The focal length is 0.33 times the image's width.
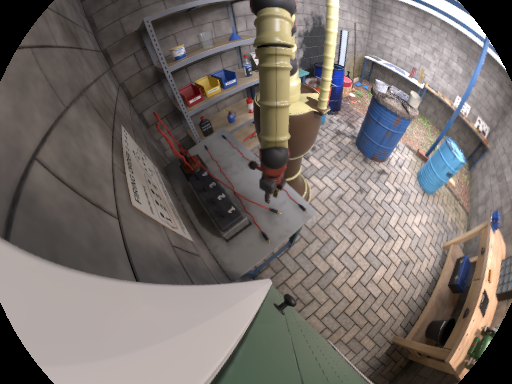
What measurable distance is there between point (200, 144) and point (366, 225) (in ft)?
5.772

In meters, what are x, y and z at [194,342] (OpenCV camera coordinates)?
(-0.027, 0.065, 0.048)

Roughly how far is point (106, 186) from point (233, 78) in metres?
1.508

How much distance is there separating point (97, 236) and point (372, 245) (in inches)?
76.43

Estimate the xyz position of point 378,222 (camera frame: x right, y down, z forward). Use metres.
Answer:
(1.357, 0.338, 1.495)

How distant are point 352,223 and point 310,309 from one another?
0.953 m

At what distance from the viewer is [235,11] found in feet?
3.182

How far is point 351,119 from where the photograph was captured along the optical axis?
232.4 centimetres

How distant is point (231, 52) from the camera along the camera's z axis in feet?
4.436

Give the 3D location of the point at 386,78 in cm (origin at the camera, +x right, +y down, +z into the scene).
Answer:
(335.6, -291.9, 267.1)

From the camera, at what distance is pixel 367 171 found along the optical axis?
1.811m

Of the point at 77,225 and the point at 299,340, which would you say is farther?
the point at 299,340

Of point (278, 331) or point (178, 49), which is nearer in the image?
point (278, 331)

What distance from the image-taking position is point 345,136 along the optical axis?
2137 mm

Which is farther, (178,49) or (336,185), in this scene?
(336,185)

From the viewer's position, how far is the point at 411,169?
1738mm

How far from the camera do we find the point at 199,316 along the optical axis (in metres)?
0.069

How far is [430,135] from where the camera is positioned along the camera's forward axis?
2.052 meters

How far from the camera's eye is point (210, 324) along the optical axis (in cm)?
7.1

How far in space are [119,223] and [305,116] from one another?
0.786 meters

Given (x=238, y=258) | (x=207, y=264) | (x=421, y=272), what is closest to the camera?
(x=207, y=264)

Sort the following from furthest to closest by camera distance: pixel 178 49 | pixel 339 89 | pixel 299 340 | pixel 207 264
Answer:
pixel 339 89
pixel 178 49
pixel 207 264
pixel 299 340

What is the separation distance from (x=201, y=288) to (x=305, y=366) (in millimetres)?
229
